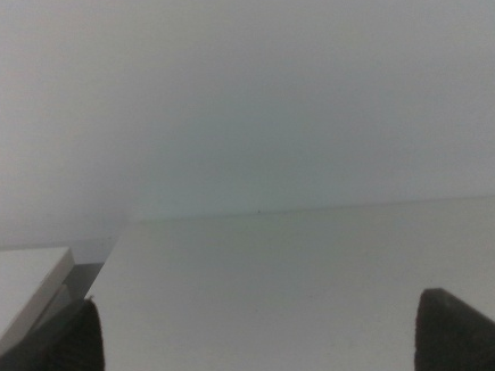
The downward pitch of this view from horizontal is 21 degrees.
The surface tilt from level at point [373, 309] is 0 degrees.
